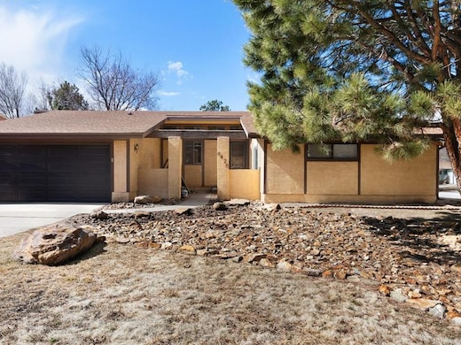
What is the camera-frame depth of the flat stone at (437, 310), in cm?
287.5
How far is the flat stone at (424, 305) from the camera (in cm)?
304.6
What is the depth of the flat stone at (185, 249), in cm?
484.4
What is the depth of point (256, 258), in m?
4.439
